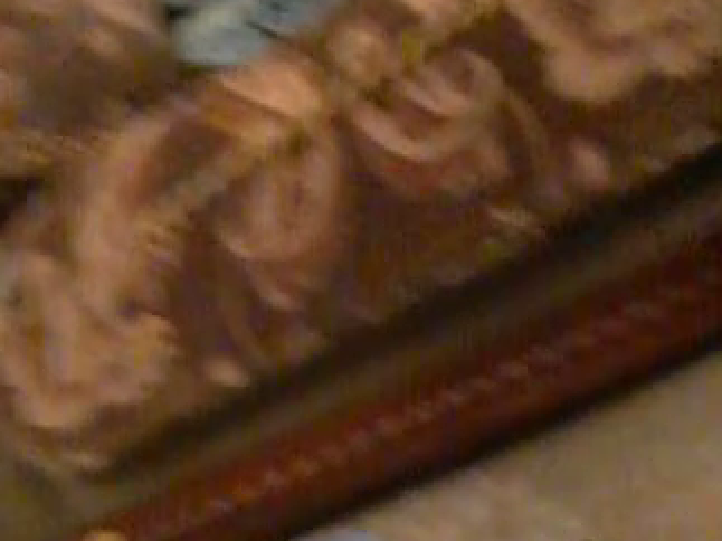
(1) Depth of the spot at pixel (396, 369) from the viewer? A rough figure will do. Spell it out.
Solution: eighty-five centimetres
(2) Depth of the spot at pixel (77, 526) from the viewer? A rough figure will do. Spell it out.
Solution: ninety-four centimetres
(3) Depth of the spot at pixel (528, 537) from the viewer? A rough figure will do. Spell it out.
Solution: eighty-two centimetres
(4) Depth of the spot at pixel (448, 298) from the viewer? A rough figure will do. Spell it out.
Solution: eighty-two centimetres
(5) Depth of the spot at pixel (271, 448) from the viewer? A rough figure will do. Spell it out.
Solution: eighty-nine centimetres
